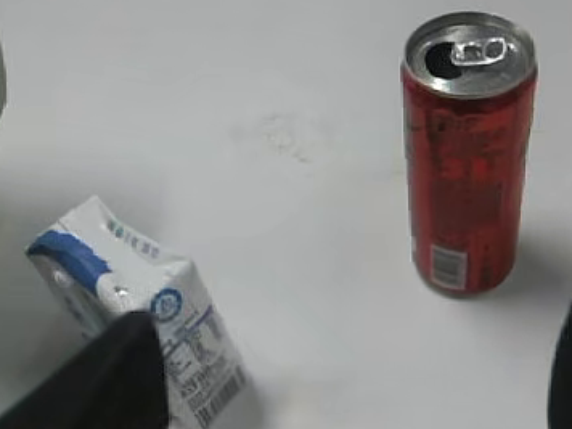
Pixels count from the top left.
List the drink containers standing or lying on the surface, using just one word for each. can, carton
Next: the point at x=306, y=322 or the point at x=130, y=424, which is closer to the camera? point at x=130, y=424
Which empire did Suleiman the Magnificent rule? Suleiman the Magnificent ruled the Ottoman Empire.
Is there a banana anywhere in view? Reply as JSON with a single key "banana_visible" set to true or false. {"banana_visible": false}
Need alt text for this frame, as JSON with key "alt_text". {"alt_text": "A red drink can and a white and blue carton on a pale surface, with dark gripper parts at the edges"}
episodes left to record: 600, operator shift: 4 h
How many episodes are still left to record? 600 episodes
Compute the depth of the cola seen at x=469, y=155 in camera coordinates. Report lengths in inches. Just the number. 12.7
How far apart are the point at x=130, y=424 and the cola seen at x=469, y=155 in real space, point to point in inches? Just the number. 9.6
